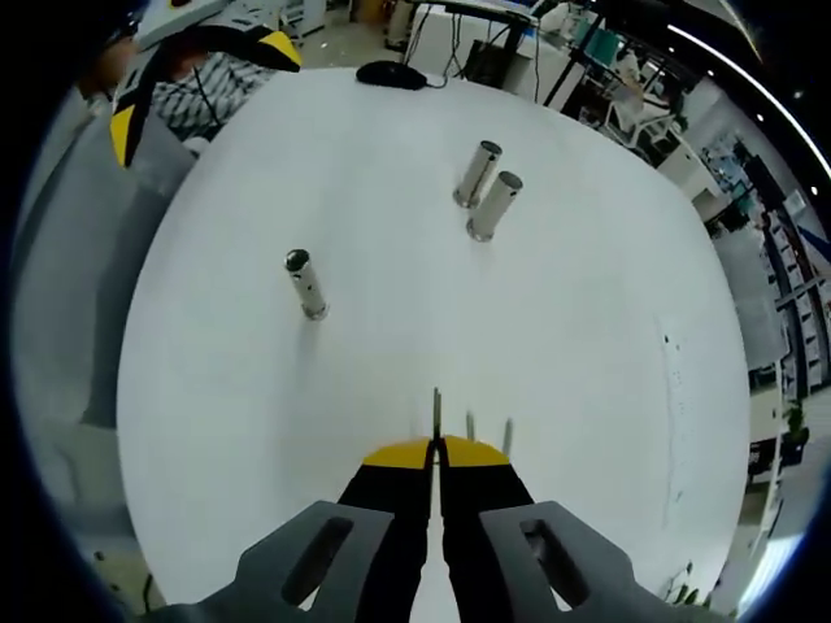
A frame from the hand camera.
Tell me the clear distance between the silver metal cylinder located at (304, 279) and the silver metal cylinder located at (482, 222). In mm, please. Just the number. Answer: 130
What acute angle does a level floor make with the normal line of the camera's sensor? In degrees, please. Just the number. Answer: 67
